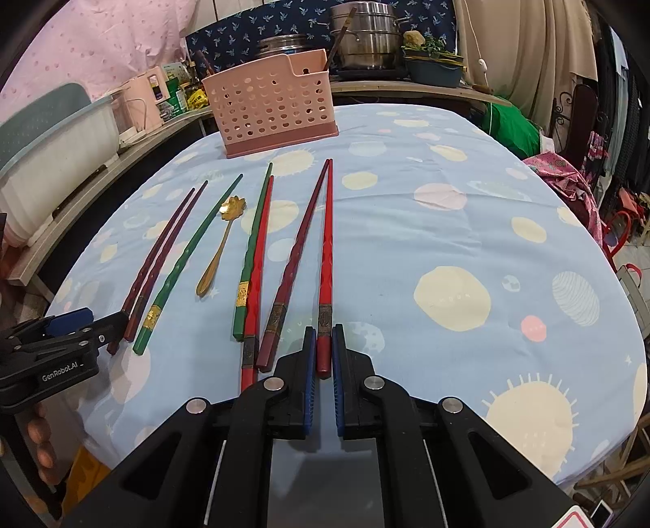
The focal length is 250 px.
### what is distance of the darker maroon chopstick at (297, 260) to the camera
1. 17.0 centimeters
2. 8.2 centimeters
1.

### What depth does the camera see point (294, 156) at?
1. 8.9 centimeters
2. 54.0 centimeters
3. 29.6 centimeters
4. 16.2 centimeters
3.

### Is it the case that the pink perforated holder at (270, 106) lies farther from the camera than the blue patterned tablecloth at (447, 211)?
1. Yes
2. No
1.

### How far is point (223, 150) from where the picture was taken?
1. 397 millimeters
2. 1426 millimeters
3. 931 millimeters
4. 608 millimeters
1.

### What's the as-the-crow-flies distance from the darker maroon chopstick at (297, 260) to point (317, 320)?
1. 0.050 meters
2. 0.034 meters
1.

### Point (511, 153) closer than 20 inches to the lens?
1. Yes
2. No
1.

